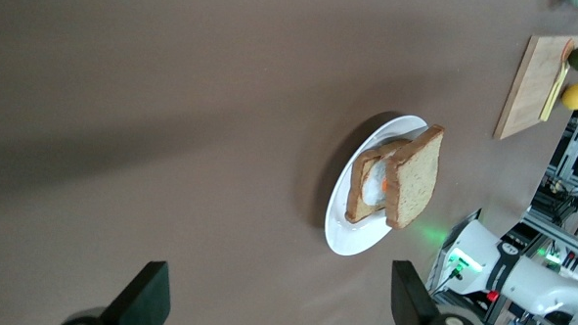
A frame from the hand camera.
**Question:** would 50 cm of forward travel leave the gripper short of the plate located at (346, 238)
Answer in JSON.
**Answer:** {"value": false}

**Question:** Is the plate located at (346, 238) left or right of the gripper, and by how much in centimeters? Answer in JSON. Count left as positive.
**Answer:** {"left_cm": -7.0}

